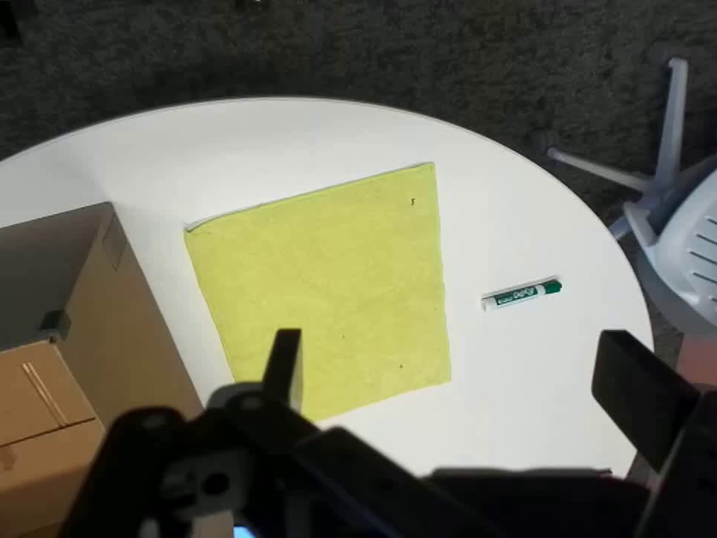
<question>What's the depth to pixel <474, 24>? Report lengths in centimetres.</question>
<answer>129.7</answer>
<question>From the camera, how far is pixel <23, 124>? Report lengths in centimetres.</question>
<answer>117.4</answer>
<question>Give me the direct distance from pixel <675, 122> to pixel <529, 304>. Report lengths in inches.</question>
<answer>35.8</answer>
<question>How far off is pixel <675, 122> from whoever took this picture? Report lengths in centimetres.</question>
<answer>140.6</answer>
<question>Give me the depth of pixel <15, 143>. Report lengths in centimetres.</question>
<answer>118.7</answer>
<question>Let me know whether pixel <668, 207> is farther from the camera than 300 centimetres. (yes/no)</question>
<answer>no</answer>
